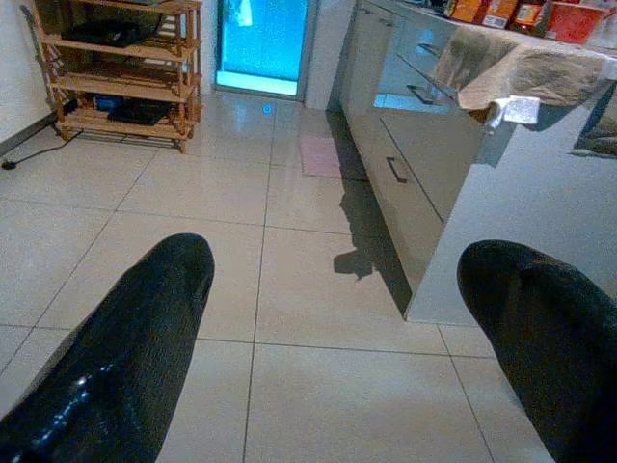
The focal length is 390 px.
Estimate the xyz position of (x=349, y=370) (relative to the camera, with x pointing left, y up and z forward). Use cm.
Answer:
(-9.5, -33.6, 93.2)

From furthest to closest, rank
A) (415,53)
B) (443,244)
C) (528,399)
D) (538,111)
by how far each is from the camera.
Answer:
(415,53), (443,244), (538,111), (528,399)

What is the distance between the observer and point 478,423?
0.865 meters

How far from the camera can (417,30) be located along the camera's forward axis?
121.7cm

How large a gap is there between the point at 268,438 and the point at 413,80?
1.051 metres

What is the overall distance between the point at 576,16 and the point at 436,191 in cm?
52.2

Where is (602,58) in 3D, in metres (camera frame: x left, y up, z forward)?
(-0.526, 0.305, 0.711)

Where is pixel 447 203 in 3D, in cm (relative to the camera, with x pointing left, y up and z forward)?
(-32.2, 5.8, 91.7)

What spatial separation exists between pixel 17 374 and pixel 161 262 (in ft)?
3.161

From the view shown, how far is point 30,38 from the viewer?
4.805 ft

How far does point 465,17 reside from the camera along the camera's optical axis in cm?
101.8

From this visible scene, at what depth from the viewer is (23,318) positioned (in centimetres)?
91.5

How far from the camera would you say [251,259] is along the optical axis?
1.201 meters

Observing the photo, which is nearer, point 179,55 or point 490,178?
point 490,178

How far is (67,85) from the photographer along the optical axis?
4.990 ft

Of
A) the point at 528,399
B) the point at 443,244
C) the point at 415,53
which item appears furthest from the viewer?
the point at 415,53

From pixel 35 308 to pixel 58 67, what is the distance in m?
1.114

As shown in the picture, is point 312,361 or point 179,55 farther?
point 179,55

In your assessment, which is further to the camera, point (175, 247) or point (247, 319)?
point (247, 319)

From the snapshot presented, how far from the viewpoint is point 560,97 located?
2.439 feet

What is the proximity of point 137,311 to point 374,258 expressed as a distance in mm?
1258

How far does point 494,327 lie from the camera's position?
4.02 inches

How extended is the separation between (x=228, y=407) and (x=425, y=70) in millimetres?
1007
